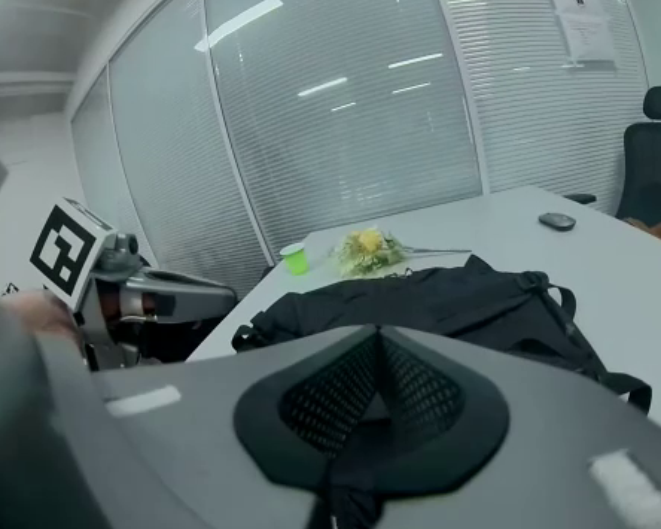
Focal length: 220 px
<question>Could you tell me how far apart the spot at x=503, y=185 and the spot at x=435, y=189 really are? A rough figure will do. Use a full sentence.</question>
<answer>The vector from the spot at x=503, y=185 to the spot at x=435, y=189 has a length of 30 cm.</answer>
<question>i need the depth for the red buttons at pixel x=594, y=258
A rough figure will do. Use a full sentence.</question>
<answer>The camera can't see the red buttons from here.</answer>
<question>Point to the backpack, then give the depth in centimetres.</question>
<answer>x=444, y=295, 29 cm</answer>
